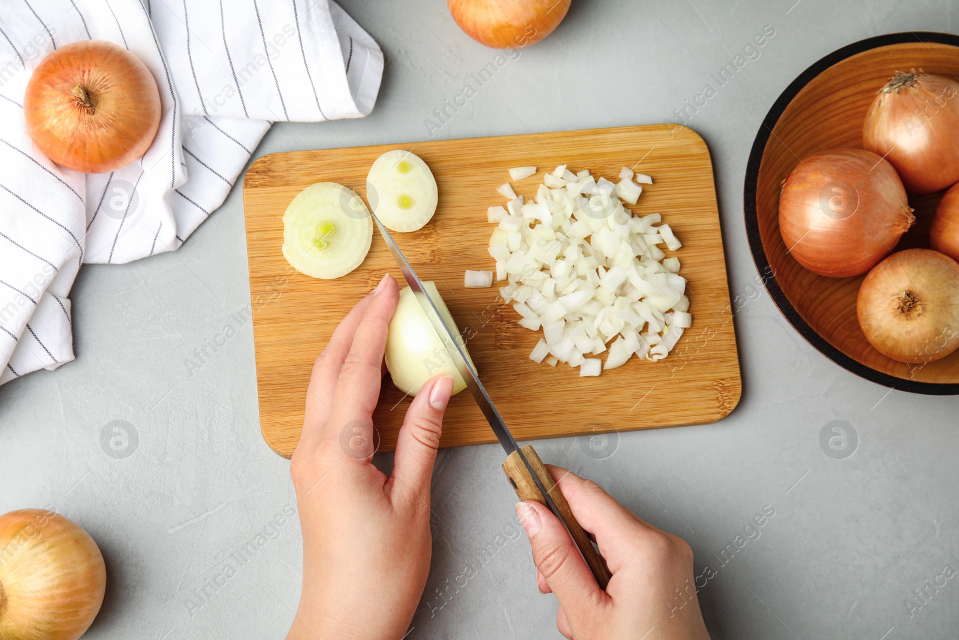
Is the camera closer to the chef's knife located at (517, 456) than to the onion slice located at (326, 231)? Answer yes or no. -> yes
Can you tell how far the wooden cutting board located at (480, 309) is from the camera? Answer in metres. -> around 0.477 m
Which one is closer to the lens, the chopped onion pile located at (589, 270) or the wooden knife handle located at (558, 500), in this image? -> the wooden knife handle
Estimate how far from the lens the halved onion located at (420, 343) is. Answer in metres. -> around 0.438 m
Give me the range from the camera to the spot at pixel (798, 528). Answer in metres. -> around 0.491 m
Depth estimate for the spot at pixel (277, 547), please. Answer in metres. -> around 0.479 m
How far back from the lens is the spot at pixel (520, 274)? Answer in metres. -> around 0.474 m
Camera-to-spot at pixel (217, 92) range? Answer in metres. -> around 0.483 m
